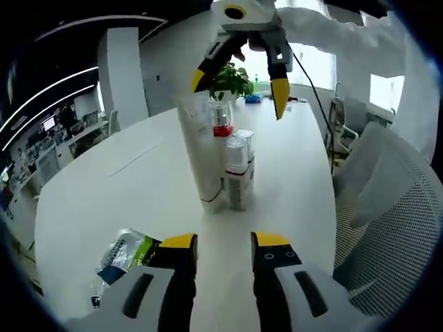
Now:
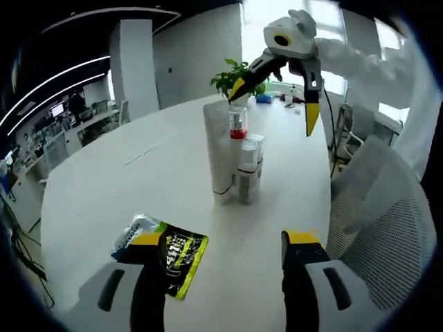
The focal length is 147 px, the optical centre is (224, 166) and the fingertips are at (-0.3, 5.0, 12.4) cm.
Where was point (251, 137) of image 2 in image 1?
[238, 133]
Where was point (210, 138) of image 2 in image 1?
[188, 137]
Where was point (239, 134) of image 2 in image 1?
[224, 131]
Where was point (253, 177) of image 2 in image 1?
[244, 179]
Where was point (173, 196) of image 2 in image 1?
[159, 206]
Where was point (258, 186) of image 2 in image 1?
[252, 189]
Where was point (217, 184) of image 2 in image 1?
[202, 190]
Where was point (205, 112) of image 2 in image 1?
[180, 106]
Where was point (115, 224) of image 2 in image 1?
[102, 238]
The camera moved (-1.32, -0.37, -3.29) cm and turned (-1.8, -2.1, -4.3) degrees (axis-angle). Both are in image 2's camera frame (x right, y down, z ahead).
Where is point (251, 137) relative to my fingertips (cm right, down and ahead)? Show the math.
In image 1: (238, 133)
Lens distortion: small
With the camera's turn undone = (238, 133) rotated by (1.8, 2.1, 4.3) degrees = (246, 129)
Disparity in y = 129 - 137 = -8 px, too small to triangulate
Estimated depth ≈ 24.4 cm
Right of the camera ≈ 4.6 cm
Down from the camera ≈ -5.0 cm
From the fingertips = (right, down, depth) - fingertips = (4.6, -5.0, 24.4) - (-0.3, 5.0, 12.4) = (4.9, -10.0, 12.0) cm
Would closing now pinch that exact spot? no
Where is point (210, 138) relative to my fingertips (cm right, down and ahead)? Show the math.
In image 1: (188, 137)
Lens distortion: too large to triangulate
Estimated depth ≈ 19.6 cm
Right of the camera = (x - centre x) · depth / focal length = (210 - 224) · 19.6 / 147 = -1.9 cm
Down from the camera = (y - centre y) · depth / focal length = (138 - 166) · 19.6 / 147 = -3.7 cm
From the fingertips = (right, down, depth) - fingertips = (-1.9, -3.7, 19.6) - (-0.3, 5.0, 12.4) = (-1.6, -8.7, 7.2) cm
Would closing now pinch that exact spot? no
